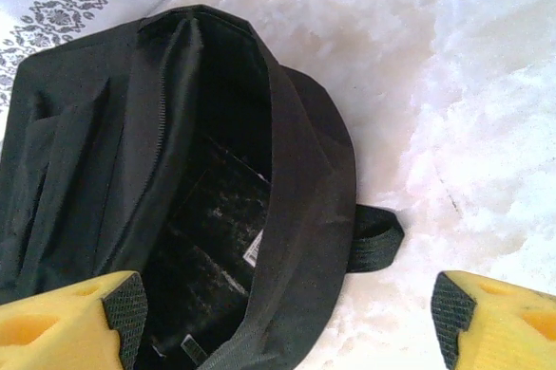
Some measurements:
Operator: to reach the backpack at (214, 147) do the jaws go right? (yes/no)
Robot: no
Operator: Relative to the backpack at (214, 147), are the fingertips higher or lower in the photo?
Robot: The fingertips are lower in the photo.
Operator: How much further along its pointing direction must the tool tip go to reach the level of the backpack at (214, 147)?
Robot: I'd say 23.2 centimetres.
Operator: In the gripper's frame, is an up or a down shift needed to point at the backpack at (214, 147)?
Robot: You'd move down.
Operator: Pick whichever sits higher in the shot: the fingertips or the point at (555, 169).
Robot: The point at (555, 169) is higher in the shot.
